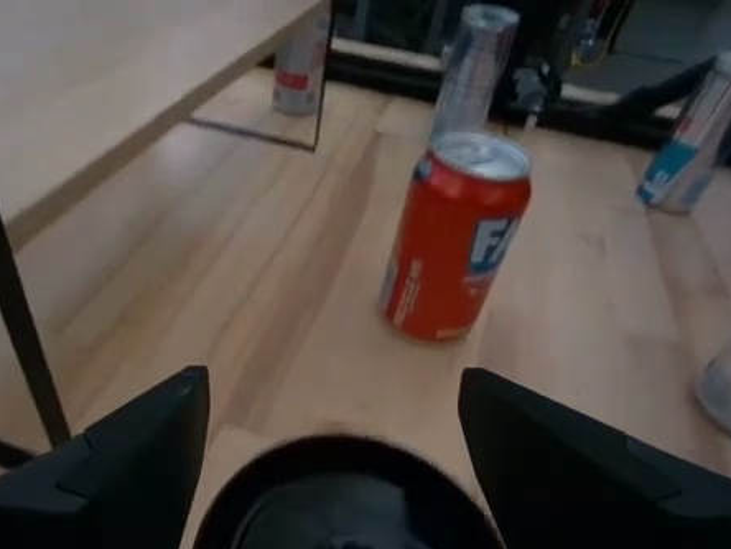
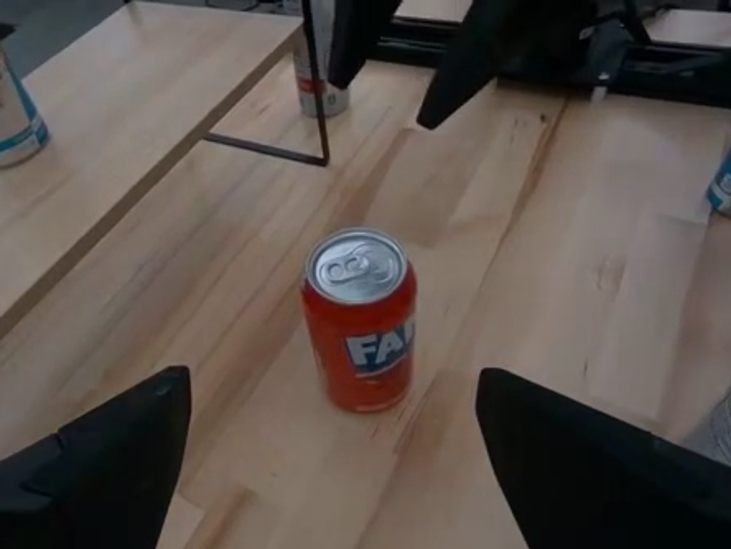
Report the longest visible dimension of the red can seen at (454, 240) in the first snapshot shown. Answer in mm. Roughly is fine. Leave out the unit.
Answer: 128
